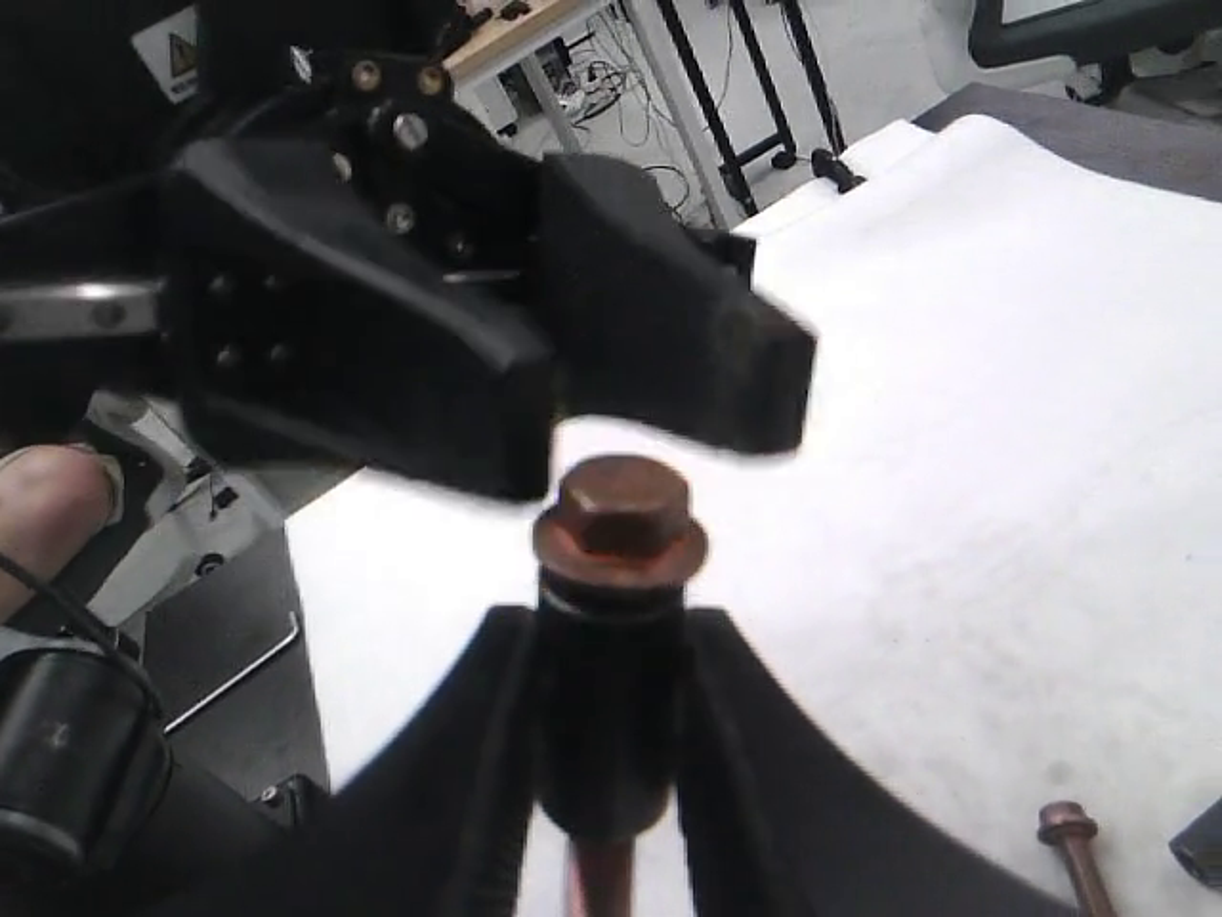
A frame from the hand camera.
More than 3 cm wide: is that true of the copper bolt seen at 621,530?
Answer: no
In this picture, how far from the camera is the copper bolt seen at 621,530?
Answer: 4.0 in
